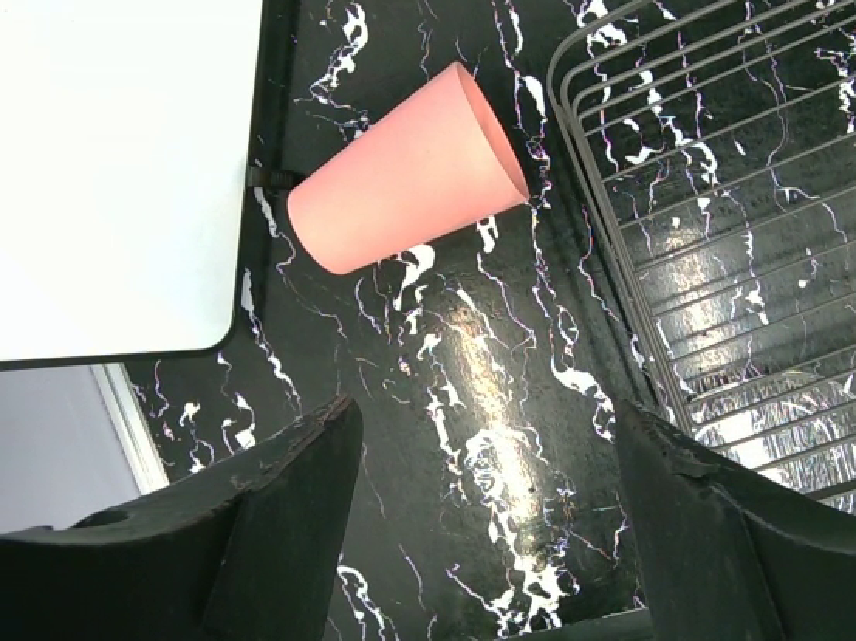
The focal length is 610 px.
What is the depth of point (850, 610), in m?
0.054
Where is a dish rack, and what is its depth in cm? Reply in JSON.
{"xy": [776, 119], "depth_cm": 37.5}
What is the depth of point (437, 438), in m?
0.429
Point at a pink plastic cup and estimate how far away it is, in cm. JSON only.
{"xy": [435, 167], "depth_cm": 32.4}
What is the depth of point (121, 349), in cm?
35.7
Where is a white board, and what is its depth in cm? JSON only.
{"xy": [129, 50], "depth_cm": 32.4}
